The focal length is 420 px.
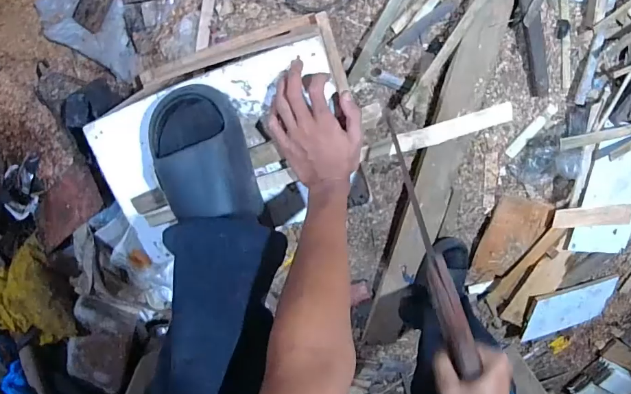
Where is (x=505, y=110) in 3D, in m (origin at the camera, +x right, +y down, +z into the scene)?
(0.238, -0.108, 0.488)

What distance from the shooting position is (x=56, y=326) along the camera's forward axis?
2.968ft

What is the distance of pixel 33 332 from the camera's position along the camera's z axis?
929 millimetres

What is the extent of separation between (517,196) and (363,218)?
0.370m

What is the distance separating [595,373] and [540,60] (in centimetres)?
115.6

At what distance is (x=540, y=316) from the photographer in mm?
1028

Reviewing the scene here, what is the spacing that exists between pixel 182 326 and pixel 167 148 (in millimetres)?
223

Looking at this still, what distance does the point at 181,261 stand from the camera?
0.372 m

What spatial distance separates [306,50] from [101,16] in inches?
21.34

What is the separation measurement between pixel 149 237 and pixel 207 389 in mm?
349

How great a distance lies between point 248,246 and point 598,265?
107.2 centimetres

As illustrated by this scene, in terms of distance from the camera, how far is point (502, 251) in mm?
990

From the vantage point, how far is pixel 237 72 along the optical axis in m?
0.486

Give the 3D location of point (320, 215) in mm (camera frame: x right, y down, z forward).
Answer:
(5, 19, 436)

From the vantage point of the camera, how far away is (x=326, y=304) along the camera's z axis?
34.0 centimetres

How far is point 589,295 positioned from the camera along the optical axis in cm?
104.7

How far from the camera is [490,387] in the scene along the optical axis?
1.088 ft

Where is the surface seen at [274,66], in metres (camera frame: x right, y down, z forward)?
(-0.051, -0.151, 0.481)
